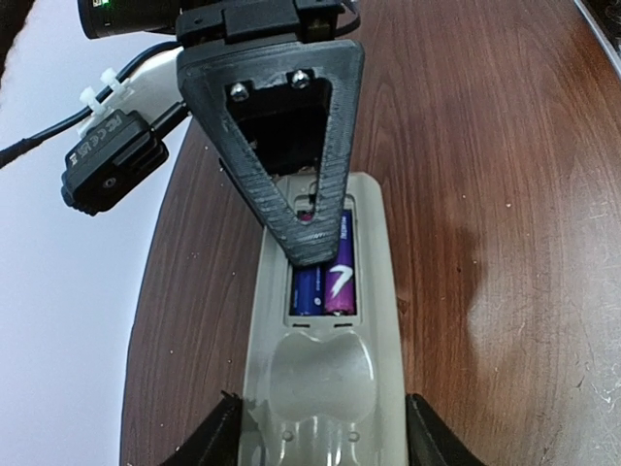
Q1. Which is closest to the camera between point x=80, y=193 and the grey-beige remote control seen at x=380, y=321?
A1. the grey-beige remote control seen at x=380, y=321

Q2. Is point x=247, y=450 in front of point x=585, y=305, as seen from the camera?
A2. yes

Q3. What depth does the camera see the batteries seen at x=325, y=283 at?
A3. 10.4 cm

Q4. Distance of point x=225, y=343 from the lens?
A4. 36.1 cm

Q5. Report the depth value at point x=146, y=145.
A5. 12.7 cm

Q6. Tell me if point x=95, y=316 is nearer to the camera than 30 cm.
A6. no

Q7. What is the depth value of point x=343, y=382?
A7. 8.4 cm

